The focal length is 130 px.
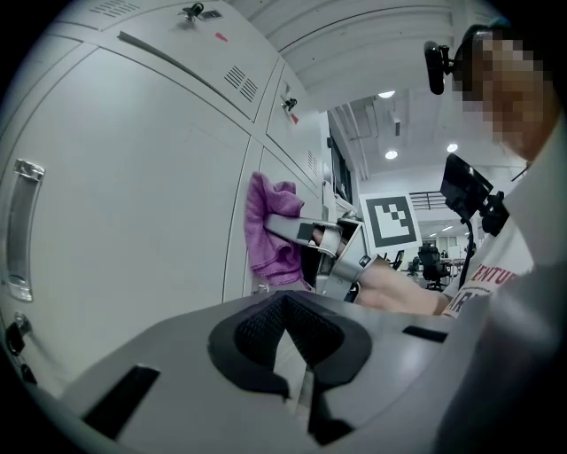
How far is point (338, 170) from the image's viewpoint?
432.3 centimetres

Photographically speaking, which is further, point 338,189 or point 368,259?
point 338,189

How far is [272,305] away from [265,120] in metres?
0.301

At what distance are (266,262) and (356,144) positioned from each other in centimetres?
566.5

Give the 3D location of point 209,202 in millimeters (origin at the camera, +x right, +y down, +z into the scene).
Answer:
(-87, -28, 144)

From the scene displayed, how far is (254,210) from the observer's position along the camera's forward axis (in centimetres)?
18.5

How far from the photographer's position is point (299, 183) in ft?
1.077

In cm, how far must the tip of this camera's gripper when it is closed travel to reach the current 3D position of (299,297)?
1.6

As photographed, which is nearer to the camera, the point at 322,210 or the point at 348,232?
the point at 348,232

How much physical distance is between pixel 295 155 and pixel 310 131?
197 mm

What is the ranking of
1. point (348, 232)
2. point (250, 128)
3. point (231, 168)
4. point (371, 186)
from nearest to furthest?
1. point (348, 232)
2. point (231, 168)
3. point (250, 128)
4. point (371, 186)

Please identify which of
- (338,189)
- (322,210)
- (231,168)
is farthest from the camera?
(338,189)

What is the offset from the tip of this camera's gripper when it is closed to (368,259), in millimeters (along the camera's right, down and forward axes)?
(77, -21, 8)

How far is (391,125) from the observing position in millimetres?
3125

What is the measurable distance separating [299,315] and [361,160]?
6306 millimetres

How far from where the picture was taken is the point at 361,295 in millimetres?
141

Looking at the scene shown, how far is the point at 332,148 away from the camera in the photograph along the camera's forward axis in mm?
3905

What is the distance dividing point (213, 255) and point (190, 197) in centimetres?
7.1

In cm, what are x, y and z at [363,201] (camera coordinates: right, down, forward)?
(8.6, -2.7, 13.0)

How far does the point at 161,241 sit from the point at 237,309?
0.098 metres

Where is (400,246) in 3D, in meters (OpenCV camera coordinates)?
(0.119, 0.021, 0.111)

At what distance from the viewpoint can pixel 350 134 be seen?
377.4 cm

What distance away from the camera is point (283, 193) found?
159 mm

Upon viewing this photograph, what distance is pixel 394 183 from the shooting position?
472.7 centimetres

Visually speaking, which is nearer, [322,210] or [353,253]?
[353,253]

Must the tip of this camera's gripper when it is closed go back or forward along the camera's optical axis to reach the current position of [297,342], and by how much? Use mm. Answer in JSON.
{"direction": "back", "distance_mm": 26}

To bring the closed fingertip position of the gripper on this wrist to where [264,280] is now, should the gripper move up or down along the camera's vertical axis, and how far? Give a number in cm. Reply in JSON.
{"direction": "down", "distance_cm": 3.7}
